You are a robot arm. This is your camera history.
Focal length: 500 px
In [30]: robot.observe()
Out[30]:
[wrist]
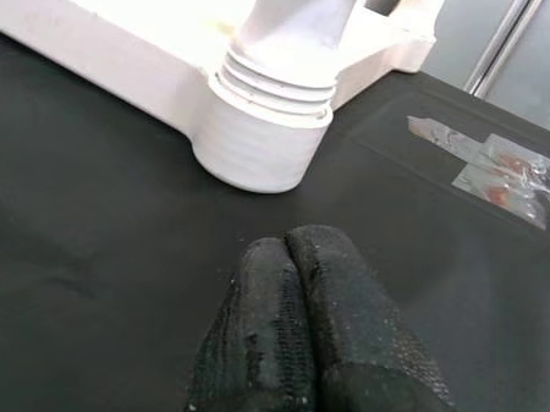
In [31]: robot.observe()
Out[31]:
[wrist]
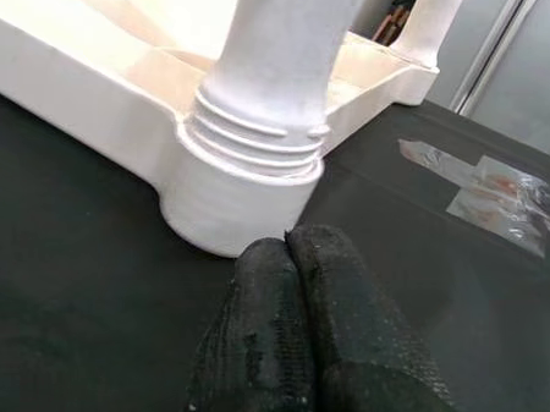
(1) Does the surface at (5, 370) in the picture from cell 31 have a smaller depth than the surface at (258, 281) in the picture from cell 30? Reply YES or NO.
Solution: NO
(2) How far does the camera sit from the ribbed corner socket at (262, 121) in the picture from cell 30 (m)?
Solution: About 0.232 m
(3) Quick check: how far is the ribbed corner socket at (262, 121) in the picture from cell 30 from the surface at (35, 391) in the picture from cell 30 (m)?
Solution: About 0.147 m
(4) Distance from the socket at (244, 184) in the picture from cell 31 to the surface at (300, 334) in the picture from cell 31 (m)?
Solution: About 0.107 m
